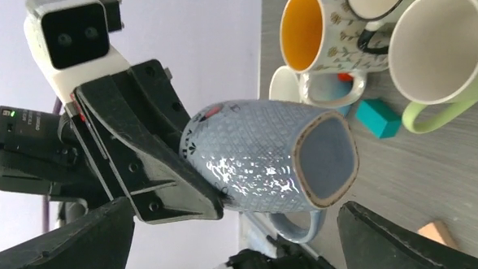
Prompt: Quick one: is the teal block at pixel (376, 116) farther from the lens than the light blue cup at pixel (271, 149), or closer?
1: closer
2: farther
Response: 2

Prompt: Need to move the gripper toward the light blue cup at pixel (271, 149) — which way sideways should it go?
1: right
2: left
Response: 1

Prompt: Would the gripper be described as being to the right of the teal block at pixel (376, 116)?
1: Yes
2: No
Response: 2

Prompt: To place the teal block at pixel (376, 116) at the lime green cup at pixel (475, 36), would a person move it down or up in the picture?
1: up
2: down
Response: 1

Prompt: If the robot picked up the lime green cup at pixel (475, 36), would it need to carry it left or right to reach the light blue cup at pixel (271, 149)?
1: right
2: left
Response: 2

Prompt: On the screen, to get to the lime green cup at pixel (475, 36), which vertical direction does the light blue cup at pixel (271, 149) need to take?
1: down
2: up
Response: 2

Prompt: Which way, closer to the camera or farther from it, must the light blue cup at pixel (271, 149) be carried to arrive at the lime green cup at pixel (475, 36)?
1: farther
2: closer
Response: 1

